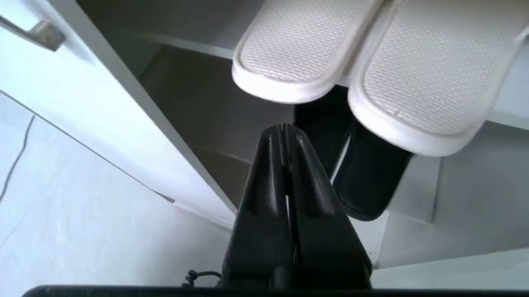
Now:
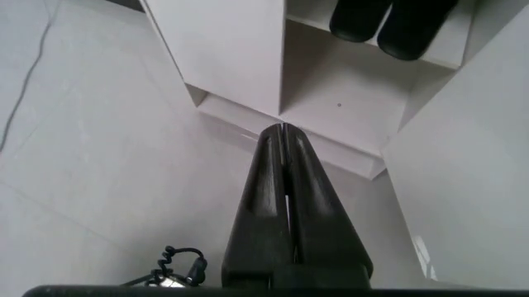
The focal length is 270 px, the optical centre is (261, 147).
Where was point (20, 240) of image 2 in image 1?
out of view
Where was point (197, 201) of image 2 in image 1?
out of view
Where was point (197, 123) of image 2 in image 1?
[176, 215]
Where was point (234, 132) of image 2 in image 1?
[213, 226]
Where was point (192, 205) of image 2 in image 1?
out of view
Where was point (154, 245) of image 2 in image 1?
out of view
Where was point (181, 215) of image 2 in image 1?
out of view
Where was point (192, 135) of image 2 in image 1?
[170, 229]
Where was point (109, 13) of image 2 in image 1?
hidden
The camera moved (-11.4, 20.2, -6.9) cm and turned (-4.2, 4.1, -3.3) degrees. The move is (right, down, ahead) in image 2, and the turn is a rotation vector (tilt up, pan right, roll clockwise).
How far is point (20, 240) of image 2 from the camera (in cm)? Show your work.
In image 1: out of view, so can't triangulate
Depth by eye ~ 77.7 cm
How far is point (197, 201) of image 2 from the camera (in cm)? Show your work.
In image 1: out of view, so can't triangulate
Depth by eye ~ 76.9 cm
